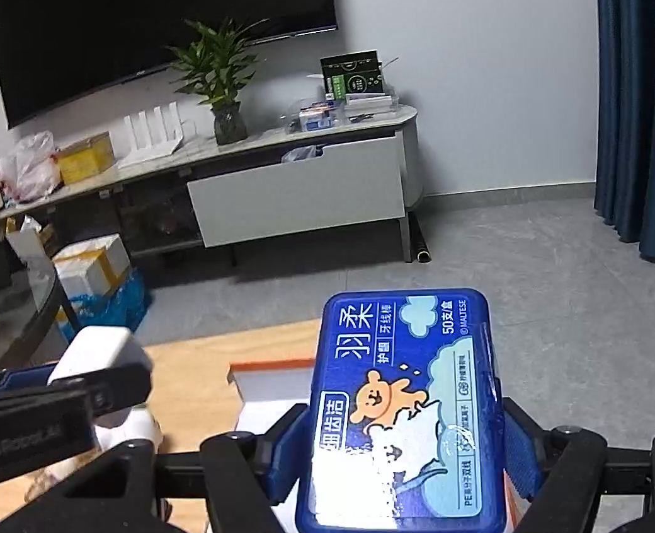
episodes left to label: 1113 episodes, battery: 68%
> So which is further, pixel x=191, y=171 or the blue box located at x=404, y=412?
pixel x=191, y=171
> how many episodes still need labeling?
There are 1113 episodes left to label.
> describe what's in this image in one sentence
A black two-finger gripper holds a blue plastic case with Chinese text and a cartoon bear over a wooden table, with a TV, a long low cabinet, a potted plant and dark blue curtains in the room behind.
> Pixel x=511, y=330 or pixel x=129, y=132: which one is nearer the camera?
Should be pixel x=511, y=330.
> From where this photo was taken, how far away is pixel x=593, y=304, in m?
It's roughly 1.072 metres from the lens.
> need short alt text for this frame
Robot gripper holding a blue case with a cartoon bear in a living room.
